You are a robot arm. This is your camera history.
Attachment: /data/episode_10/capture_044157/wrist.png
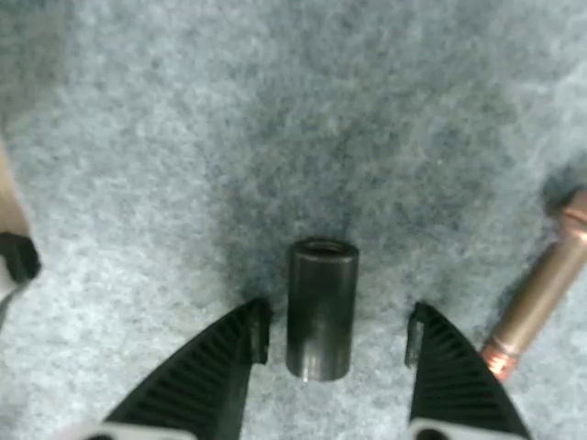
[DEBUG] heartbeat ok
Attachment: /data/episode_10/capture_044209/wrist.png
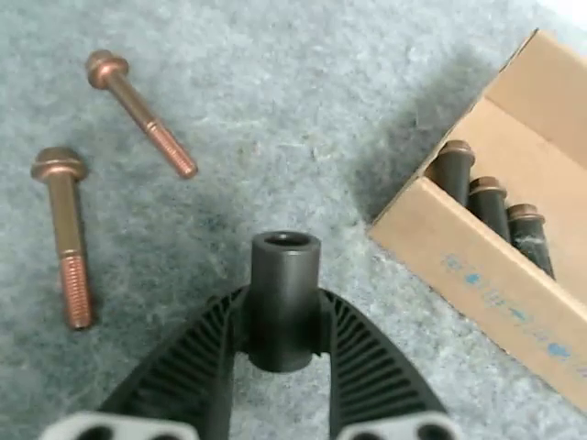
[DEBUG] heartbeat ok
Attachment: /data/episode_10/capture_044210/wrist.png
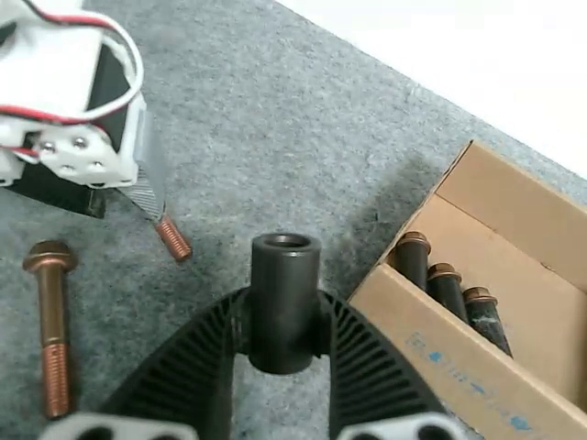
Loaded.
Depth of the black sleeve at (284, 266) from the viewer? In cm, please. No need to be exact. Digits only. 11
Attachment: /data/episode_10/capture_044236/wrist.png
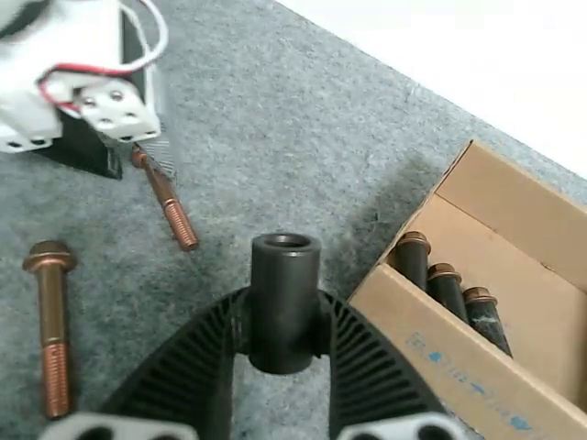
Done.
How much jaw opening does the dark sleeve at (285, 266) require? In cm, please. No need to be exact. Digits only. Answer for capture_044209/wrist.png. 2
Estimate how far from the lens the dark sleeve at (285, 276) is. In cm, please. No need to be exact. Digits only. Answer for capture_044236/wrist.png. 11
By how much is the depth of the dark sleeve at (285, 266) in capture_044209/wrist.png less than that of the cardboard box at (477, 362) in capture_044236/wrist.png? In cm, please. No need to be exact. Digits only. 6
